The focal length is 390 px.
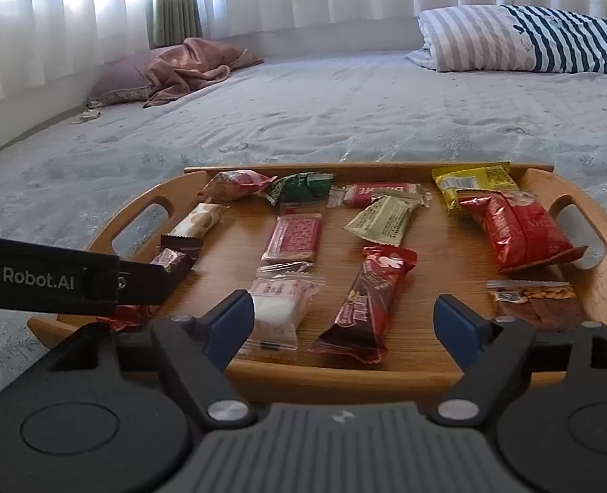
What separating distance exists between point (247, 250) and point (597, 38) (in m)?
1.356

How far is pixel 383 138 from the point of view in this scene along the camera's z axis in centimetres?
42.0

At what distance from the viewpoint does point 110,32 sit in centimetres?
119.4

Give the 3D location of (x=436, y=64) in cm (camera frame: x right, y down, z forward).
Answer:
(37.1, -51.3, 98.6)

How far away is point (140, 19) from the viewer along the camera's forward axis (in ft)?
4.352

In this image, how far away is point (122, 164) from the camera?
49.6cm

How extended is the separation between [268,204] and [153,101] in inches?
33.06

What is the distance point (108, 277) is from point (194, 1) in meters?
1.781

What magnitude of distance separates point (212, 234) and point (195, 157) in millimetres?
157

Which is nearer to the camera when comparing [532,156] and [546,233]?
[546,233]

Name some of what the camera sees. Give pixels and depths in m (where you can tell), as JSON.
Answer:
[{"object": "wide bed", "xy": [350, 114], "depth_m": 0.613}, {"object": "clear white packet", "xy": [276, 307]}, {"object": "yellow pack", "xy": [474, 180]}, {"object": "pink wrapper", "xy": [233, 186], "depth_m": 0.352}, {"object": "red biscuit pack", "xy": [358, 197], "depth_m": 0.329}, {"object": "green wrapper", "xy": [300, 188], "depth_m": 0.334}]

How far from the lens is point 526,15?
100.7 centimetres

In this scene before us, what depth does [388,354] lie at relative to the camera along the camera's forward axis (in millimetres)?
194

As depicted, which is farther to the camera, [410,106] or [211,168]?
[410,106]

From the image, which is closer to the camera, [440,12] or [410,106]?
[410,106]

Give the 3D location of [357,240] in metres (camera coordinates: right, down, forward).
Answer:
(0.039, -0.005, 0.286)

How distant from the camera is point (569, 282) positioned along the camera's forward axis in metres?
0.208

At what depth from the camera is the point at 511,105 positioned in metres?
0.625
